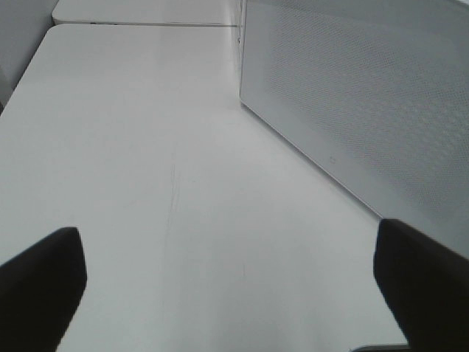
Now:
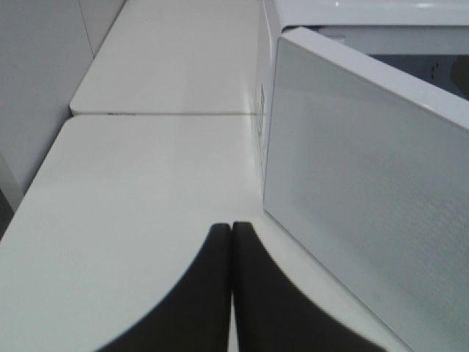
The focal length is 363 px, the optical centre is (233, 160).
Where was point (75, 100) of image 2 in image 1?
[57, 10]
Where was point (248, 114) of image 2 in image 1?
[229, 25]
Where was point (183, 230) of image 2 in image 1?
[166, 120]
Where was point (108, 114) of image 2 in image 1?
[90, 23]
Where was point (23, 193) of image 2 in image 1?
[12, 88]
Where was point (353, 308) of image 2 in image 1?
[314, 176]
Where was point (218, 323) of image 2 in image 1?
on the gripper
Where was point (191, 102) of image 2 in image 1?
[173, 14]
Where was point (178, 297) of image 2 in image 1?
on the gripper
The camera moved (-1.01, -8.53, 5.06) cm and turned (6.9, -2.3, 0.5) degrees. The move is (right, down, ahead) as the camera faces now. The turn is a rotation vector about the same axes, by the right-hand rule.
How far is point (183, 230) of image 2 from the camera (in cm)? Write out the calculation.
Match in image 1: (166, 120)
Lens distortion: small
Corrected for the turn = (166, 120) rotated by (-6.9, 2.3, -0.5) degrees = (181, 165)
Parallax in y = 165 - 230 = -65 px
Pixels from centre = 165 - 160 = 5 px
Depth = (focal length * move down - pixels from centre * move ahead) / parallax = (363 * (-8.53) - 5 * 5.06) / (-65) = (-3096.39 - 25.3) / (-65) = -3121.69 / (-65) = 48.0 cm
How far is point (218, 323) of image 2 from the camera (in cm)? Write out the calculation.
Match in image 1: it moves with the camera, so can't triangulate
Estimated depth ~ 6.7 cm
